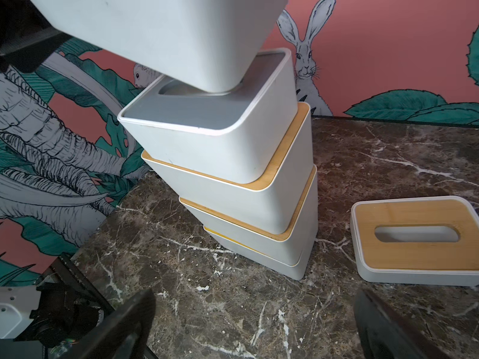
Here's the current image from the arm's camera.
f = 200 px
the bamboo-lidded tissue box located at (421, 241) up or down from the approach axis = down
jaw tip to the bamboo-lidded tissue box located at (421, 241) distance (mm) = 381
